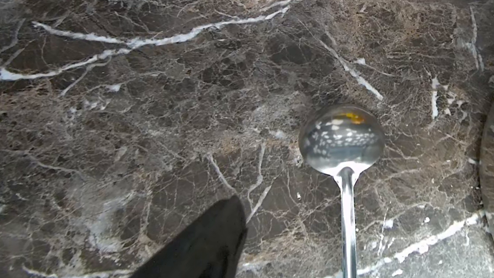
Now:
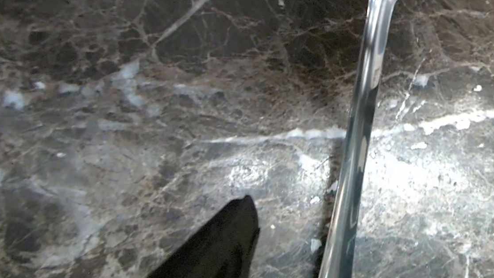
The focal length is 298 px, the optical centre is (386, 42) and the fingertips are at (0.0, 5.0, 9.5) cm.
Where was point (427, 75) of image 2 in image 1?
[392, 219]
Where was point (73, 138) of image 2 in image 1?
out of view
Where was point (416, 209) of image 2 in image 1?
out of view
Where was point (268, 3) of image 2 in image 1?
[292, 198]
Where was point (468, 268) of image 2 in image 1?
out of view
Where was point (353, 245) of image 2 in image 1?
out of view
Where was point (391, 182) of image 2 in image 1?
out of view
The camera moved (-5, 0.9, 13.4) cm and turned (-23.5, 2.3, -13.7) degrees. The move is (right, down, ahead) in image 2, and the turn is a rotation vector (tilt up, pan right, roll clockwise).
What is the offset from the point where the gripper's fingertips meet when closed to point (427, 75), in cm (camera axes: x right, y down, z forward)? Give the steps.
In image 1: (392, 219)
Lens distortion: small
Without the rotation = (392, 219) rotated by (23.5, -2.3, 13.7) degrees = (357, 77)
Parallax in x = 357 - 427 = -70 px
Pixels from centre = 357 - 386 = -29 px
Depth = (focal length * move right - pixels from centre * move ahead) / parallax = (298 * (-5) - (-29) * 13.4) / (-70) = (-1490 - (-388.6)) / (-70) = -1101.4 / (-70) = 15.7 cm
Right of the camera = (x - centre x) * depth / focal length = (427 - 386) * 15.7 / 298 = 2.2 cm
Down from the camera = (y - centre y) * depth / focal length = (75 - 42) * 15.7 / 298 = 1.7 cm
From the fingertips = (right, down, depth) - fingertips = (2.2, 1.7, 15.7) - (0.0, 5.0, 9.5) = (2.2, -3.3, 6.2) cm
Is that point where the fingertips would close? no
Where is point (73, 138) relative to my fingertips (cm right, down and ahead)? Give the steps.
In image 1: out of view, so can't triangulate
Depth by eye: about 13.1 cm
Right of the camera: about -13.8 cm
Down from the camera: about 4.0 cm
From the fingertips = (right, down, depth) - fingertips = (-13.8, 4.0, 13.1) - (0.0, 5.0, 9.5) = (-13.8, -1.0, 3.6) cm
Is that point where the fingertips would close? no
